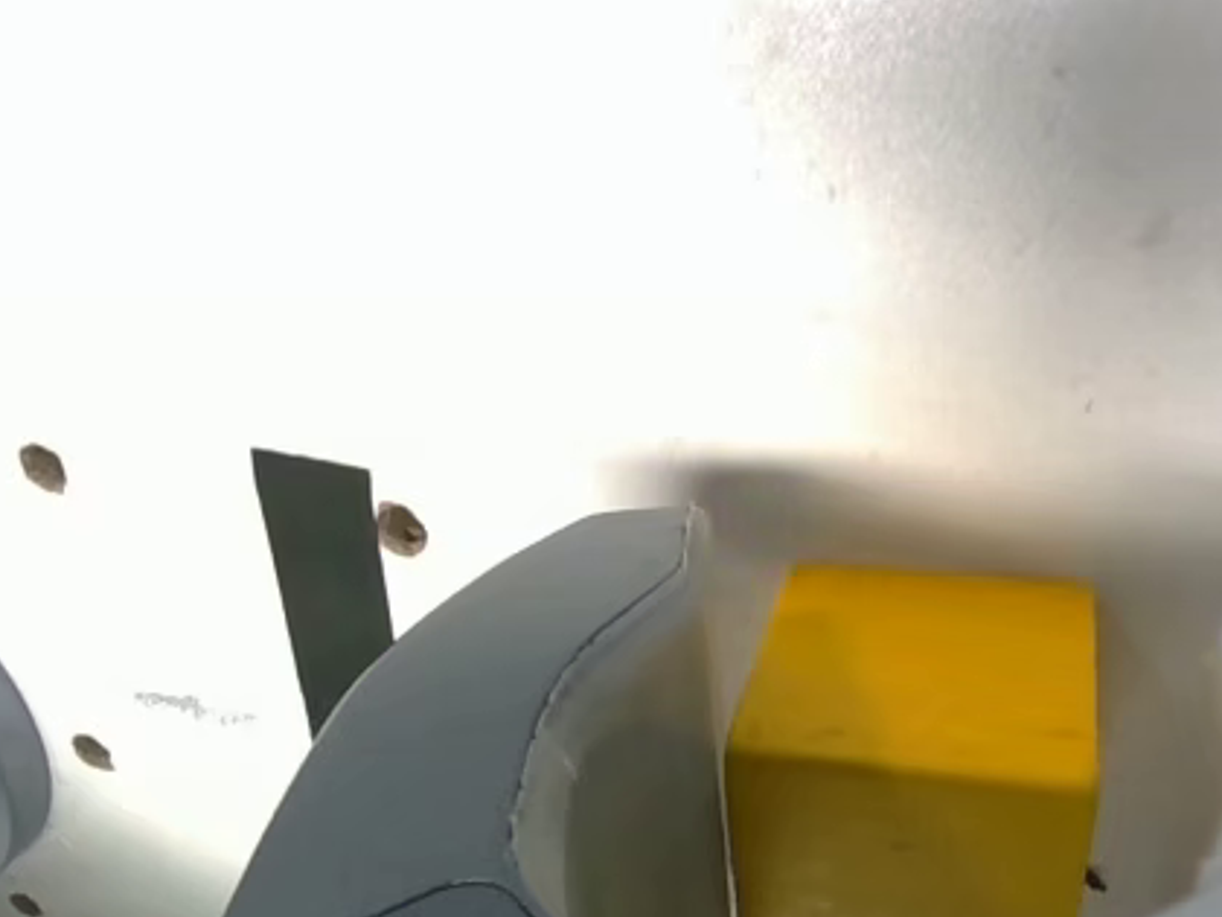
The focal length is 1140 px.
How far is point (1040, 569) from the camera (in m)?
0.15
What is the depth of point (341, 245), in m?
0.15
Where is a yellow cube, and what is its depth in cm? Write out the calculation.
Pixel: (915, 737)
Endpoints: (725, 765), (1095, 765)
Apparent size = 1095 − 725 = 370 px
Actual size ≈ 3.8 cm
Distance from the camera = focal length × actual size / apparent size = 1140 × 3.8 / 370 = 11.7 cm
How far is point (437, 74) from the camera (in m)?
0.13
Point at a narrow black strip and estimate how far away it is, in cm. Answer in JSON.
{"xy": [318, 505], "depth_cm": 17.4}
